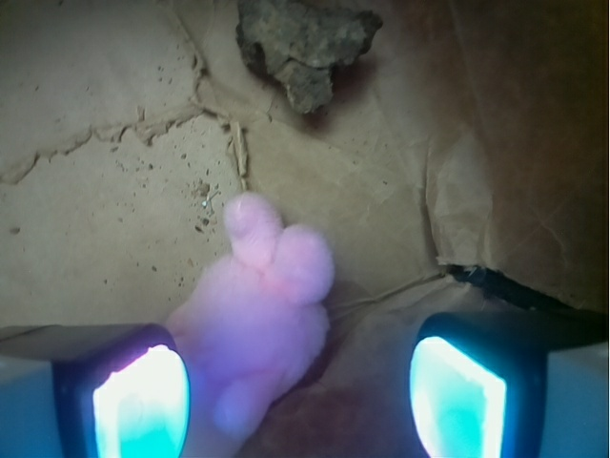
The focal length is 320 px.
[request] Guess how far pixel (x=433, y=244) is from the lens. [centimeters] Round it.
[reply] 13
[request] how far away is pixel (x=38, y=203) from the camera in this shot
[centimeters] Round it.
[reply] 12
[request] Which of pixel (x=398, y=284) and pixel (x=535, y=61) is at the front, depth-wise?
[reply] pixel (x=535, y=61)
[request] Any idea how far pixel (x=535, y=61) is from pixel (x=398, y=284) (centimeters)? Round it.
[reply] 9
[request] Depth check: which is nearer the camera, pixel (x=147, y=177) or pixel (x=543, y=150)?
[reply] pixel (x=543, y=150)
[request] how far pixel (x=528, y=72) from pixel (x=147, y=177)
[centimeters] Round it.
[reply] 14
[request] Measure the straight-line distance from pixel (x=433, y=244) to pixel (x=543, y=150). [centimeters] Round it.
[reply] 5
